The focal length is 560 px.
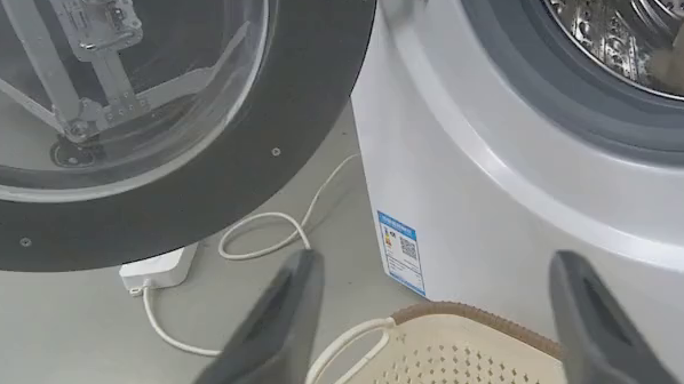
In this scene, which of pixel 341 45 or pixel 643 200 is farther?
pixel 341 45

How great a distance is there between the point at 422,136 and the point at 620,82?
7.44 inches

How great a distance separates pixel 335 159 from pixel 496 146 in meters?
0.648

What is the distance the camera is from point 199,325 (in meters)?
0.802

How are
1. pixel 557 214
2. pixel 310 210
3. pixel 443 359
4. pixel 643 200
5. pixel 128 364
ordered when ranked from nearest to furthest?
pixel 643 200 < pixel 557 214 < pixel 443 359 < pixel 128 364 < pixel 310 210

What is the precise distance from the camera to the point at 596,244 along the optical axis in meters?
0.437

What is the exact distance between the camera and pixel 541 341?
461mm

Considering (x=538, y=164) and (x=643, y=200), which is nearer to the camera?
(x=643, y=200)

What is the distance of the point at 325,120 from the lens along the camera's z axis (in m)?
0.510

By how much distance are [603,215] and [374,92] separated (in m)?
0.263

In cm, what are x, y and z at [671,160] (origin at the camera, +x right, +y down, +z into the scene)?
(23.4, -2.4, 37.2)

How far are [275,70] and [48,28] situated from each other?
155mm

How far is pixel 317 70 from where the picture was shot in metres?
0.486

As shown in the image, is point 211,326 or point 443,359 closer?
point 443,359

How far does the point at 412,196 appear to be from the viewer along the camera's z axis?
62.0cm

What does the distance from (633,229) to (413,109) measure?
9.22 inches

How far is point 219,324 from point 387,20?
1.581ft

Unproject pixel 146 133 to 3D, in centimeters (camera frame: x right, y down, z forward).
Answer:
(-14.9, -4.4, 46.0)

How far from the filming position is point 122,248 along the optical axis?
1.640 ft

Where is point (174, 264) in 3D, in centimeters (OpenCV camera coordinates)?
(-25.1, 11.1, 88.2)

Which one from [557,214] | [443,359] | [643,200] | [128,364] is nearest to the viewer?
[643,200]

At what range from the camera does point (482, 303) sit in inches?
23.88

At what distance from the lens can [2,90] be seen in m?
0.413
